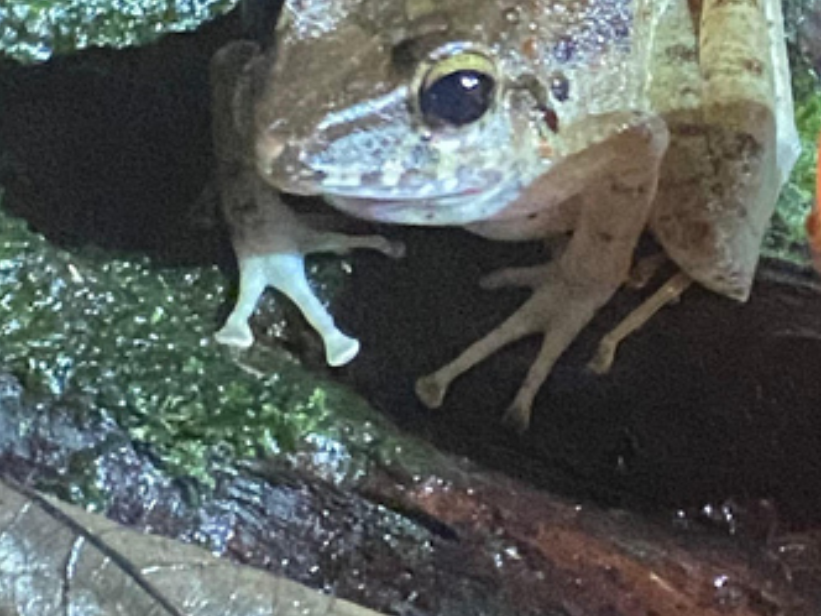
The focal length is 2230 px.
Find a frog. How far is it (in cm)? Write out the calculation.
Location: (520, 112)
Endpoints: (223, 176), (782, 53)
Size in the image = sqrt((782 - 223)**2 + (176 - 53)**2) = 572 px
Actual size ~ 3.1 cm
Distance = focal length * actual size / size in the image = 2230 * 3.1 / 572 = 12.1 cm
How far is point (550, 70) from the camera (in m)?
0.12
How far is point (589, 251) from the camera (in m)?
0.12
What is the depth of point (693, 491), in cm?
11.8
